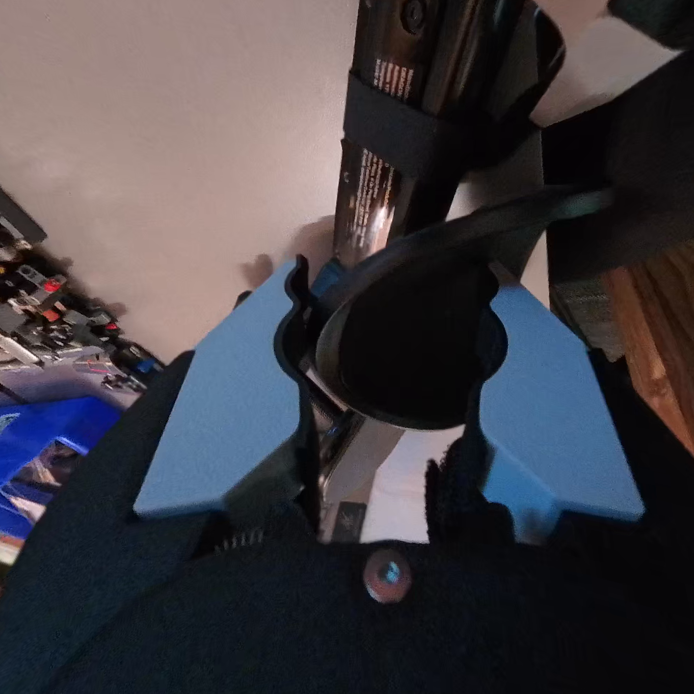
> does the long black strapped bar at (x=400, y=94) exceed 4.9 centimeters in distance from the camera
Answer yes or no.
Yes.
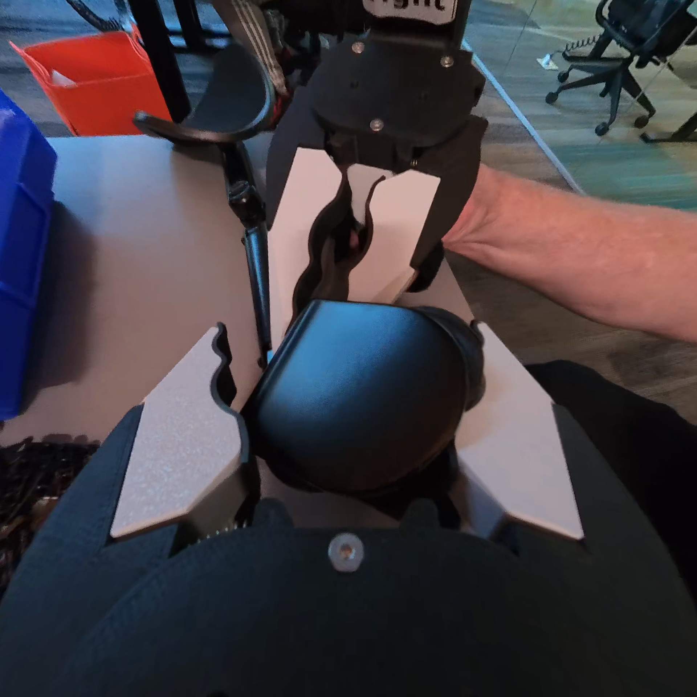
> does the chair armrest at (x=226, y=105) exceed 43 centimeters in distance from the camera
Answer yes or no.
No.
